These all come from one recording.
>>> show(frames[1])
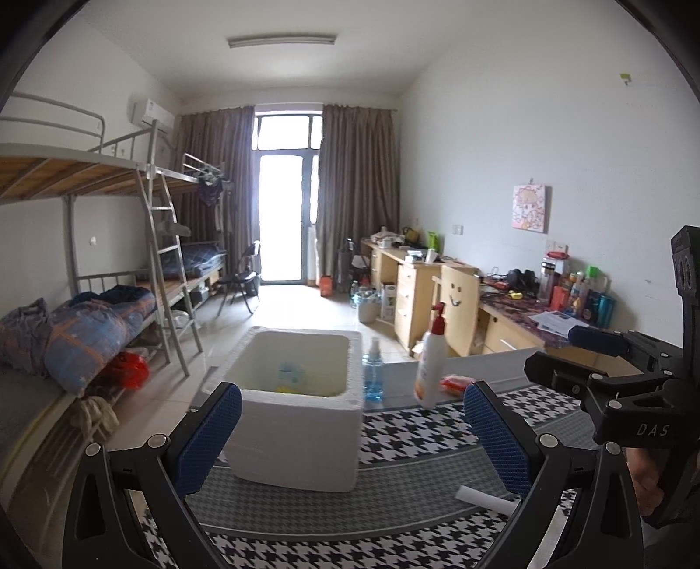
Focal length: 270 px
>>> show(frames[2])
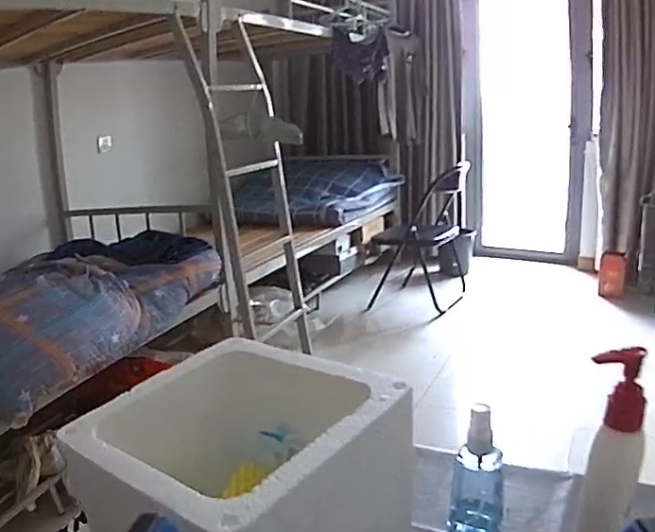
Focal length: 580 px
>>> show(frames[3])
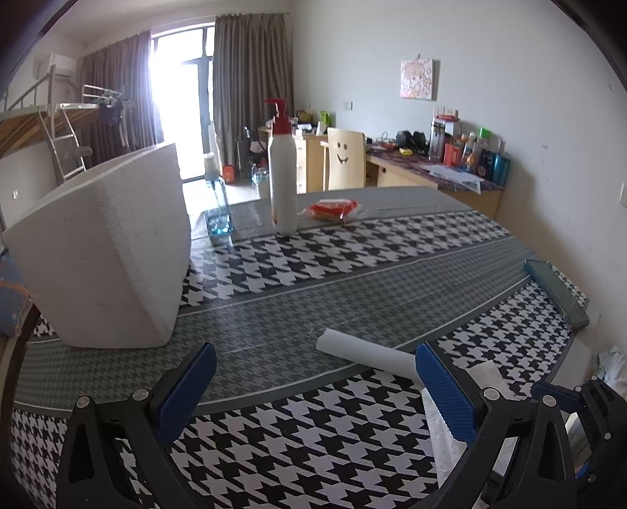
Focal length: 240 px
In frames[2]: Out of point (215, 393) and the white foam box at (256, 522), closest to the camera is the white foam box at (256, 522).
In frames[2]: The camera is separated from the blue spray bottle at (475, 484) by 406 millimeters.
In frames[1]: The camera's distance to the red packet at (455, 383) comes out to 503 millimeters.
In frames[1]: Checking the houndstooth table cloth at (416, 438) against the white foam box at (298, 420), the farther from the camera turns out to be the houndstooth table cloth.
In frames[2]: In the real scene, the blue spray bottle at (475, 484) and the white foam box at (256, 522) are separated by 218 millimeters, point to point.
